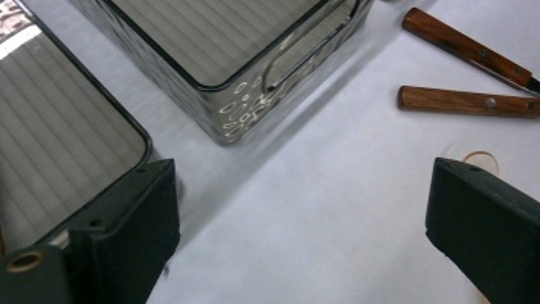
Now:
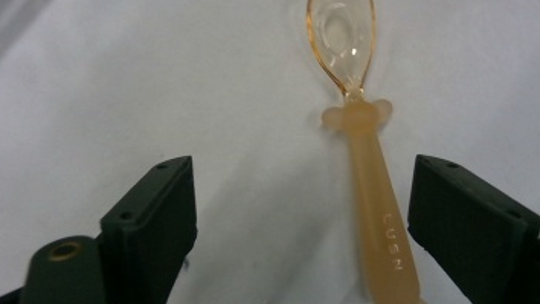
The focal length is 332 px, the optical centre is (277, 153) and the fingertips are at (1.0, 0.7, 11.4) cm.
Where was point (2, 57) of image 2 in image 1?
[259, 168]
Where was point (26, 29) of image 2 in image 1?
[275, 153]
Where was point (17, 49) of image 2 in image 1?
[269, 165]
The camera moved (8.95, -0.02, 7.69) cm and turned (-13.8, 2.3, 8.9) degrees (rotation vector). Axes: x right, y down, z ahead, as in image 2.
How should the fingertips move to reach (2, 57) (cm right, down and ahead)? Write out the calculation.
Same point in image 1: (259, 168)
Lens distortion: small
Corrected for the turn = (259, 168) rotated by (13.8, -2.3, -8.9) degrees = (241, 91)
Parallax in x = 241 - 2 = 239 px
Pixels from centre = 241 - 277 = -36 px
Depth = (focal length · move right - pixels from centre · move ahead) / parallax = (332 · 8.95 - (-36) · 7.69) / 239 = (2971.4 - (-276.84)) / 239 = 3248.24 / 239 = 13.6 cm
Right of the camera ≈ -11.4 cm
Down from the camera ≈ -4.0 cm
From the fingertips = (right, down, depth) - fingertips = (-11.4, -4.0, 13.6) - (1.0, 0.7, 11.4) = (-12.4, -4.7, 2.2) cm
Is that point where the fingertips would close? no
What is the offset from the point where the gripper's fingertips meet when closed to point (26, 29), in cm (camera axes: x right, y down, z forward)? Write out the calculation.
Same point in image 1: (275, 153)
Lens distortion: small
Corrected for the turn = (275, 153) rotated by (13.8, -2.3, -8.9) degrees = (255, 73)
Parallax in x = 255 - 26 = 229 px
Pixels from centre = 255 - 277 = -22 px
Depth = (focal length · move right - pixels from centre · move ahead) / parallax = (332 · 8.95 - (-22) · 7.69) / 229 = (2971.4 - (-169.18)) / 229 = 3140.58 / 229 = 13.7 cm
Right of the camera = (x - centre x) · depth / focal length = (26 - 277) · 13.7 / 332 = -10.4 cm
Down from the camera = (y - centre y) · depth / focal length = (29 - 153) · 13.7 / 332 = -5.1 cm
From the fingertips = (right, down, depth) - fingertips = (-10.4, -5.1, 13.7) - (1.0, 0.7, 11.4) = (-11.4, -5.8, 2.3) cm
Is that point where the fingertips would close? no
